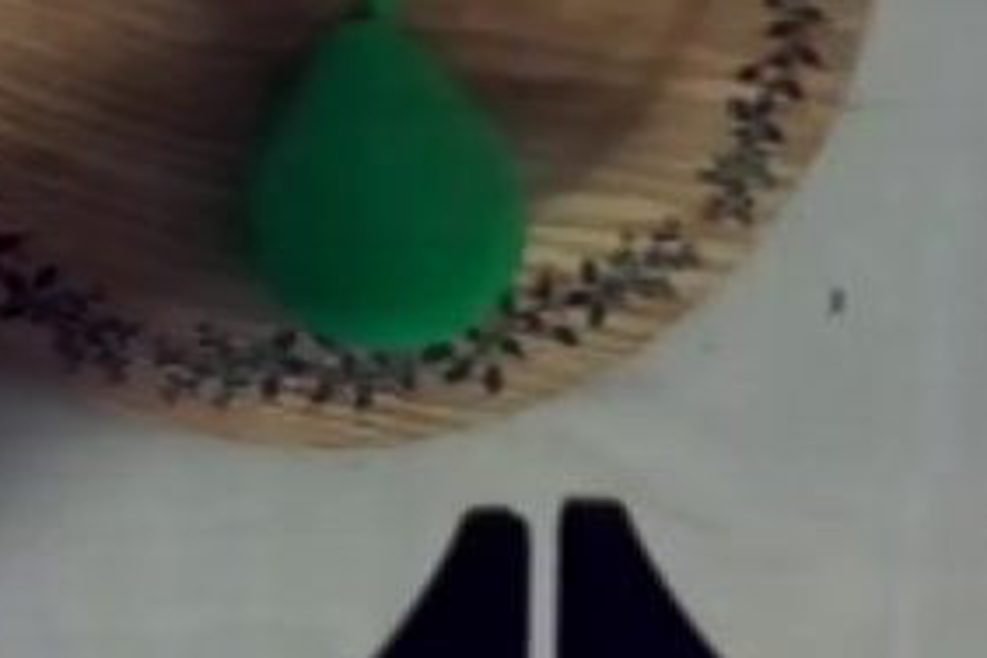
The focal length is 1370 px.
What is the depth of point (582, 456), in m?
0.374
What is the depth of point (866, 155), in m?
0.388
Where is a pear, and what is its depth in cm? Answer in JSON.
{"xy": [386, 229], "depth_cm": 28.9}
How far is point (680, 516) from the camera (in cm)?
38.7
